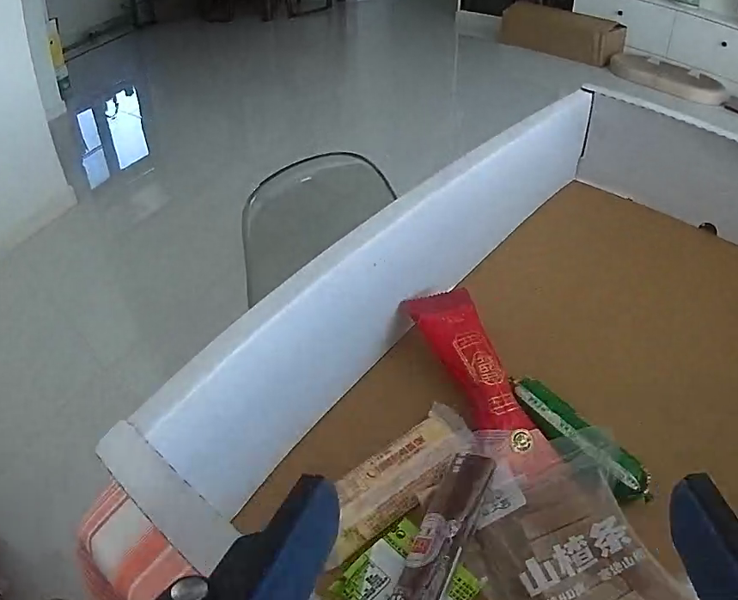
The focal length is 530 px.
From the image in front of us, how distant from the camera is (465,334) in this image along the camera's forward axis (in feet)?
0.983

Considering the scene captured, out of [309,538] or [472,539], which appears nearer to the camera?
[309,538]

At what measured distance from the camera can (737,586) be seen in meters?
0.057

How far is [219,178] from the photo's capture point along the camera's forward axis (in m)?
1.723

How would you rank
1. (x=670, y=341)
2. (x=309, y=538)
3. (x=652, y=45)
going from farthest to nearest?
(x=652, y=45) > (x=670, y=341) > (x=309, y=538)

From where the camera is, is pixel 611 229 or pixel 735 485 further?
pixel 611 229

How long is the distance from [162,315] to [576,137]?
107.9 cm

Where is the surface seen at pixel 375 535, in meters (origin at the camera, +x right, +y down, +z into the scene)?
(-0.001, 0.107, 0.227)

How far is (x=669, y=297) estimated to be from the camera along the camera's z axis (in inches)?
13.59

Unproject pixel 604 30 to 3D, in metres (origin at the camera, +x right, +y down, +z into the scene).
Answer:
(1.081, -1.380, 2.209)

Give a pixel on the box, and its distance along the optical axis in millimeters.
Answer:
(356, 259), 267 millimeters

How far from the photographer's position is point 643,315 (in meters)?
0.333

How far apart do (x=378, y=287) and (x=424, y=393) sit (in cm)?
6.6

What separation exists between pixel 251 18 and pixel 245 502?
418.7 cm

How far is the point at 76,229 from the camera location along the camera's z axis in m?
1.594

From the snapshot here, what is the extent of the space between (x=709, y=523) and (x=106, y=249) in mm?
1672

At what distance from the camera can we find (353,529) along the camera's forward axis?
23.0 cm

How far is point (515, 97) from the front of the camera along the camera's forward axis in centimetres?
206.9
